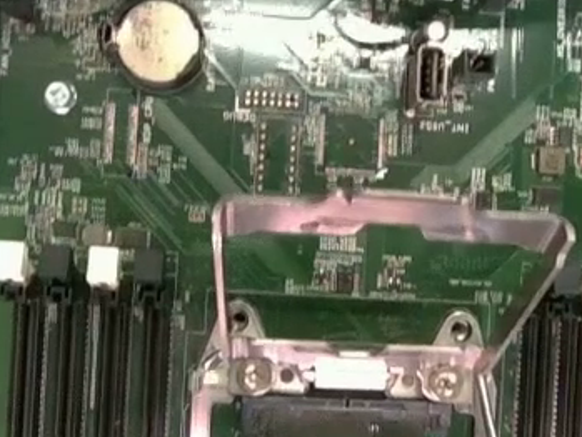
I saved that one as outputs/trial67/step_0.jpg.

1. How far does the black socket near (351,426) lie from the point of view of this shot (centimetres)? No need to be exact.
Roughly 16 cm
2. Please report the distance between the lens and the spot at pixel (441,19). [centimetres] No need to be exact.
Roughly 17 cm
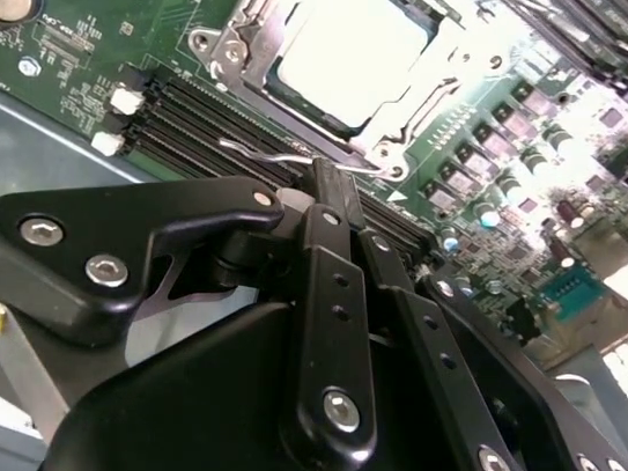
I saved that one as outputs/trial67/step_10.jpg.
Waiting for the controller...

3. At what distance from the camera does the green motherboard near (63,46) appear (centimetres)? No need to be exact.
Roughly 17 cm
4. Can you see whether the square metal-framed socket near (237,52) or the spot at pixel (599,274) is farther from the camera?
The spot at pixel (599,274)
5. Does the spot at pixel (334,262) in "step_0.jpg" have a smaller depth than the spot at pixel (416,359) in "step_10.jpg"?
No
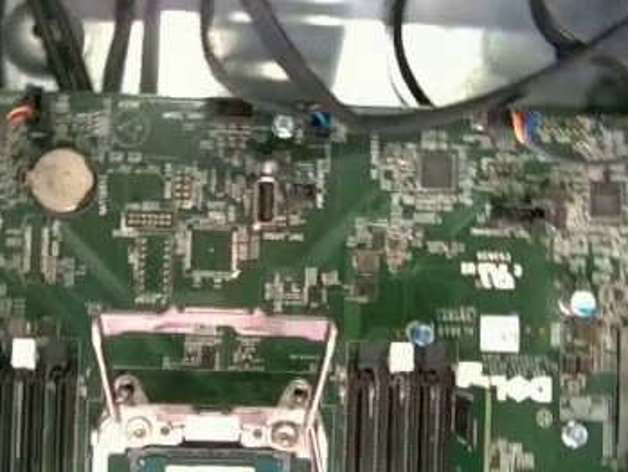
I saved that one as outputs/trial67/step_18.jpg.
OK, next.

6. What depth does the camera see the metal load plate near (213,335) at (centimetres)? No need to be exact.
Roughly 23 cm
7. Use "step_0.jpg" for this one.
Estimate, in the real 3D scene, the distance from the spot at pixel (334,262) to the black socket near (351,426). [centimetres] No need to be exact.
Roughly 4 cm
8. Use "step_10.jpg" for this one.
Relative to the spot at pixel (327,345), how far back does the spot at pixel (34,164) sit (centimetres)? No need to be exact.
Roughly 9 cm
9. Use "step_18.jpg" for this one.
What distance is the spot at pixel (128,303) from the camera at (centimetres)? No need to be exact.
Roughly 23 cm
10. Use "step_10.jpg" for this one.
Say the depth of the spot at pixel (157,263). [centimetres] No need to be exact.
Roughly 9 cm
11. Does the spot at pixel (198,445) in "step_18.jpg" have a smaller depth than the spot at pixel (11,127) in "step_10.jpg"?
No
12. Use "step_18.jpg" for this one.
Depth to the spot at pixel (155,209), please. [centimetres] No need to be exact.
Roughly 23 cm
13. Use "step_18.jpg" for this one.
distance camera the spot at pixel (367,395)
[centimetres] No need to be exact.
Roughly 23 cm
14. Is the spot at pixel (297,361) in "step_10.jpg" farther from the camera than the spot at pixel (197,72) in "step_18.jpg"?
No
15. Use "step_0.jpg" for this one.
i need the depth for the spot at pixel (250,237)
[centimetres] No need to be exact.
Roughly 16 cm
